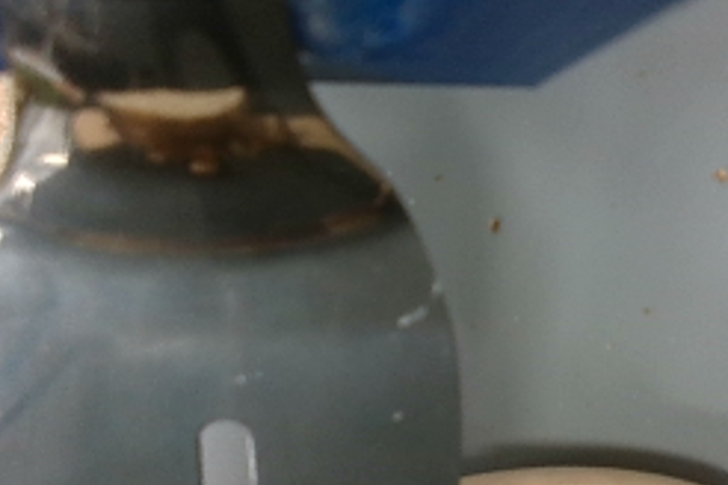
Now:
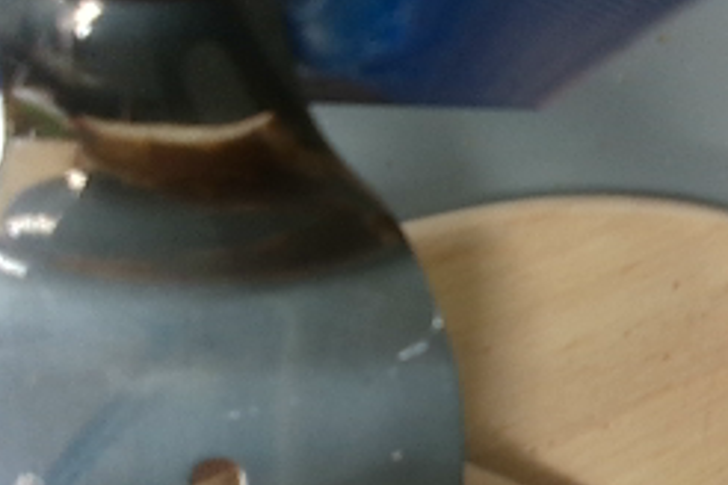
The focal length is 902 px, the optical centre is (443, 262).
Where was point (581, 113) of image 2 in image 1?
[571, 377]
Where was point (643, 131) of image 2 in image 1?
[626, 394]
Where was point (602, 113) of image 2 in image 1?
[589, 378]
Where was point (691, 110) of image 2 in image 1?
[670, 376]
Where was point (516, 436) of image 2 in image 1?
out of view
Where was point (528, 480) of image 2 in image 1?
out of view
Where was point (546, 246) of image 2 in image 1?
out of view
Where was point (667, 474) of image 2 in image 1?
out of view
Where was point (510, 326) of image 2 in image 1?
out of view
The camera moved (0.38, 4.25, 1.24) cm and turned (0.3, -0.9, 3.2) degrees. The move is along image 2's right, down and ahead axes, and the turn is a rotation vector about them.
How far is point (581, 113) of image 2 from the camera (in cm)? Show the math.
Same point in image 1: (571, 377)
Lens distortion: small
With the camera's turn undone = (571, 377) rotated by (-0.3, 0.9, -3.2) degrees = (592, 374)
Shift in y = 374 - 113 = 261 px
Pixels from centre = 374 - 262 = 112 px
Depth = (focal length × move down - pixels from centre × move ahead) / shift = (902 × 4.25 - 112 × 1.24) / 261 = (3833.5 - 138.88) / 261 = 3694.62 / 261 = 14.2 cm
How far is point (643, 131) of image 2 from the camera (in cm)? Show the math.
Same point in image 1: (626, 394)
Lens distortion: small
With the camera's turn undone = (626, 394) rotated by (-0.3, 0.9, -3.2) degrees = (648, 388)
Shift in y = 388 - 131 = 257 px
Pixels from centre = 388 - 262 = 126 px
Depth = (focal length × move down - pixels from centre × move ahead) / shift = (902 × 4.25 - 126 × 1.24) / 257 = (3833.5 - 156.24) / 257 = 3677.26 / 257 = 14.3 cm
